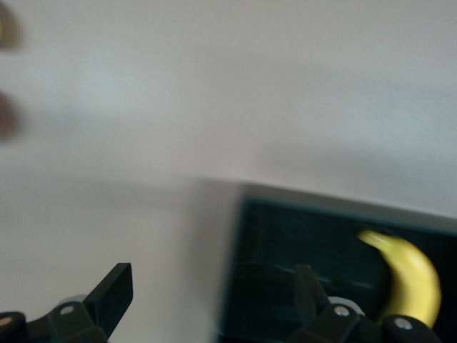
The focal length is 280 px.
(1) Along the gripper's pointing direction, would the banana at pixel (415,296) lie beyond a 300 millimetres advance?
Solution: no
(2) What lateral and vertical jog brings the TCP onto the line toward the banana at pixel (415,296)? In millimetres, please. Don't use digits.
Solution: two hundred thirty-four millimetres to the right, then one hundred millimetres down
